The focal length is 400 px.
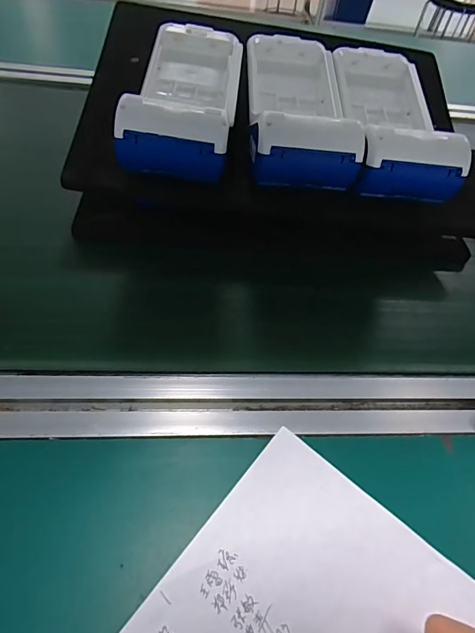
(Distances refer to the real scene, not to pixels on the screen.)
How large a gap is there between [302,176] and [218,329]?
0.130 metres

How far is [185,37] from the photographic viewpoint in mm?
366

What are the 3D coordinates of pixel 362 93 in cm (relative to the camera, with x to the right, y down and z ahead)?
(11.6, -20.7, 37.0)

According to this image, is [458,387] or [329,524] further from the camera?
[458,387]

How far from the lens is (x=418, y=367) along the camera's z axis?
0.285 m

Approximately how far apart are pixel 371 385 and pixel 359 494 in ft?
0.246

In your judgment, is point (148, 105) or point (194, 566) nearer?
point (194, 566)

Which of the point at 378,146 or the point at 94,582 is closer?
the point at 378,146

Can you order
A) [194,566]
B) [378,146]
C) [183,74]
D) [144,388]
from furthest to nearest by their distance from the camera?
[183,74]
[378,146]
[144,388]
[194,566]

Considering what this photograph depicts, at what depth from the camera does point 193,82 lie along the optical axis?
356mm

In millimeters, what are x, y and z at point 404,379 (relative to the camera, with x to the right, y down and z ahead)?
(116, 43, 276)

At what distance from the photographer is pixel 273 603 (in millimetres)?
190

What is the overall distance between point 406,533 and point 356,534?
0.090ft

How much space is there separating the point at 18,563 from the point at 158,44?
1.544 feet

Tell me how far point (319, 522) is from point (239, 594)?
53mm

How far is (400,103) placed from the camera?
373mm

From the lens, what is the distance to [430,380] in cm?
27.8

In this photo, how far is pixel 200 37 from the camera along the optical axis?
1.206 feet

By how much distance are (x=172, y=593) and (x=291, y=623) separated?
0.187ft

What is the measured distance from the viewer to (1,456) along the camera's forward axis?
335 mm

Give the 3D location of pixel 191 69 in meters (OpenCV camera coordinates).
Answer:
(-0.041, -0.224, 0.362)

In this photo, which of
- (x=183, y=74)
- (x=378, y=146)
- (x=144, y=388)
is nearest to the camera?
(x=144, y=388)

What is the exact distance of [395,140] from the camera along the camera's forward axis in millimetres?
285
